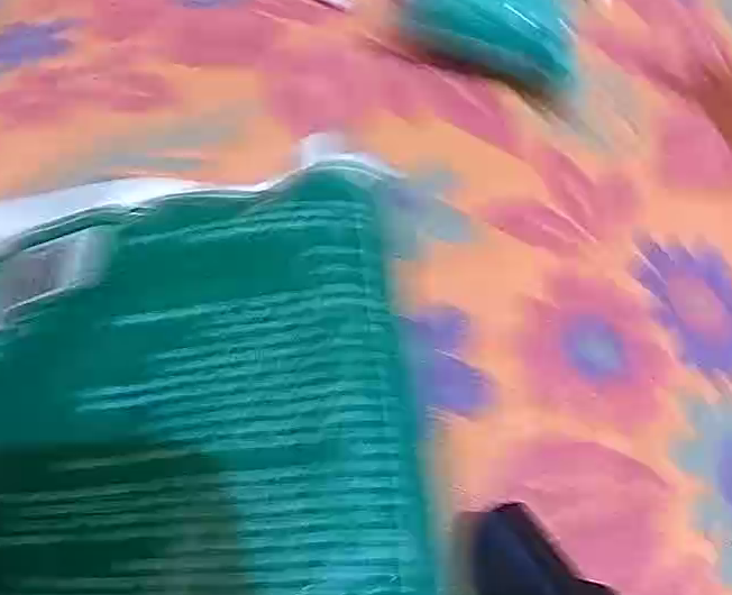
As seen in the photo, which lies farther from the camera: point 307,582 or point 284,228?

point 284,228

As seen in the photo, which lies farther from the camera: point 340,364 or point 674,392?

point 674,392

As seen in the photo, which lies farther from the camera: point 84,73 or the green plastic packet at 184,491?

point 84,73

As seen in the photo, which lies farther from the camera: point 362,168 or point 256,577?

point 362,168

